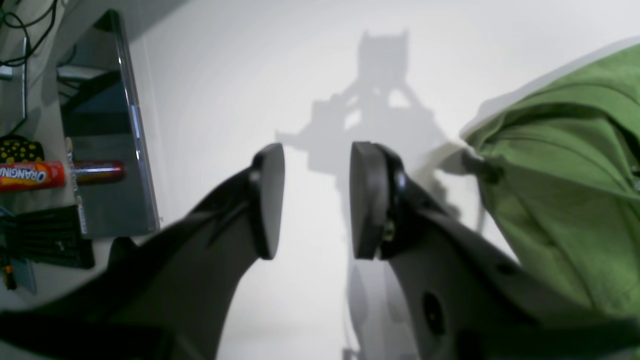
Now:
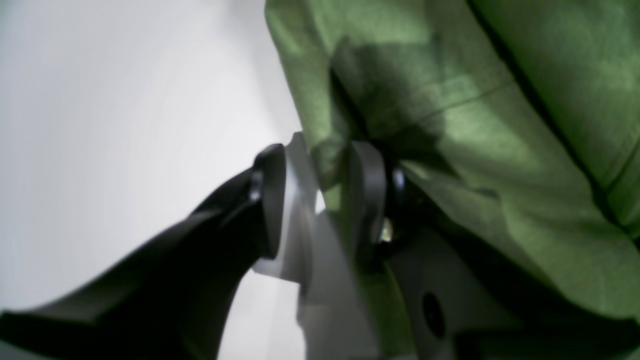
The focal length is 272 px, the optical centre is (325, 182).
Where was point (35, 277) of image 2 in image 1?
[355, 305]
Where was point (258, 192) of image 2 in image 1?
on the gripper
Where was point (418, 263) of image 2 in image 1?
on the gripper
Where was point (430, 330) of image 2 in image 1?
on the gripper
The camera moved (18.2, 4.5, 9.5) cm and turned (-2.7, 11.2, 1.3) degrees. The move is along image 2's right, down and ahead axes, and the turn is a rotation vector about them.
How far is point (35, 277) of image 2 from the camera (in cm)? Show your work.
In image 1: (355, 305)
Lens distortion: too large to triangulate
Depth ≈ 18.7 cm
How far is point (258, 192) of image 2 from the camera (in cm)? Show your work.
In image 1: it moves with the camera, so can't triangulate
Depth ≈ 8.4 cm
